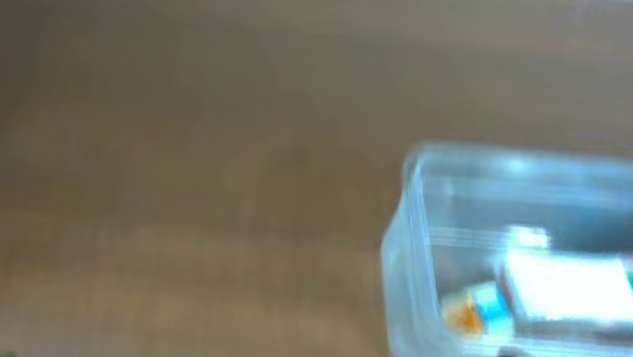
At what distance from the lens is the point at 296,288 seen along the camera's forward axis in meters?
0.359

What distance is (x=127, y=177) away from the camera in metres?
0.389

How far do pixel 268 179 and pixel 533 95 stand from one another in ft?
1.034

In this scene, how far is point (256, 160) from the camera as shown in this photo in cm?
42.5

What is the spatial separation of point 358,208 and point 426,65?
214 mm

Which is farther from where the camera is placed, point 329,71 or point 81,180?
point 329,71

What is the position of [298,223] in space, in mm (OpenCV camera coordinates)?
(-16, 37, 394)

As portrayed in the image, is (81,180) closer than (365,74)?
Yes

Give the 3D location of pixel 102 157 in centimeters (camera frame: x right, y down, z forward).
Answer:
(-18.5, -1.9, 39.7)

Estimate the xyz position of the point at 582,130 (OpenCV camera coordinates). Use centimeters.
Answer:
(27.0, -4.8, 52.5)

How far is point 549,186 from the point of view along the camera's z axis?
354 mm

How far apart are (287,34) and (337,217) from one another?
237 millimetres

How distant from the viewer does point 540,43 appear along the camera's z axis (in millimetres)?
606

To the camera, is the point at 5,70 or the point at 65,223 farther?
the point at 5,70

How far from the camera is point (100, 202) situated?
371mm

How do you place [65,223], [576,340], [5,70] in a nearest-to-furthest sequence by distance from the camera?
[65,223] < [576,340] < [5,70]

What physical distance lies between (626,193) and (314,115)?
25.6cm

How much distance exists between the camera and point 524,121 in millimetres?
517

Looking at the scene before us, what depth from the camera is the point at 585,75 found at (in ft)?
1.912

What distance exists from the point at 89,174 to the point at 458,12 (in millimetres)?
472

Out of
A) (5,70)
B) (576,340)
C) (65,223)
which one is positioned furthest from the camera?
(5,70)

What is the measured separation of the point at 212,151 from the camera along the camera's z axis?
0.423 meters
